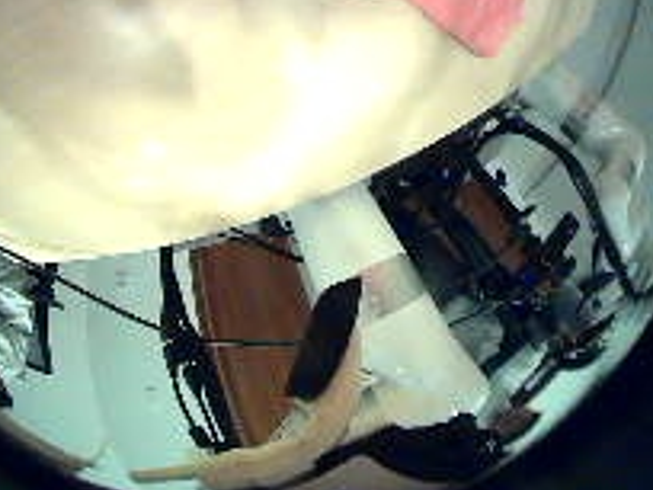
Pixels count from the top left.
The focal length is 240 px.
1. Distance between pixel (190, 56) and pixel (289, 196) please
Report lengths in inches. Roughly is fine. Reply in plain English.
Pixel (289, 196) lies at a distance from pixel (190, 56) of about 6 in.
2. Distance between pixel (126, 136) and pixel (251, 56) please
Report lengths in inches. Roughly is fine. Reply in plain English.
Pixel (251, 56) lies at a distance from pixel (126, 136) of about 3 in.
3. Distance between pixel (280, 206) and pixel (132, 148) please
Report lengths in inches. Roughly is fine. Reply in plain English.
Pixel (132, 148) lies at a distance from pixel (280, 206) of about 5 in.
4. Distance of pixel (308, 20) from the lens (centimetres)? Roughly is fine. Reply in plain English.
Pixel (308, 20) lies at roughly 7 cm from the camera.
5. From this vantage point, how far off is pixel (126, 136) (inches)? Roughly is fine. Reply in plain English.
Pixel (126, 136) appears at a camera distance of 3 in.
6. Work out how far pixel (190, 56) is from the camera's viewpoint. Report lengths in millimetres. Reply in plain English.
Along the camera's viewing axis, pixel (190, 56) is 64 mm out.
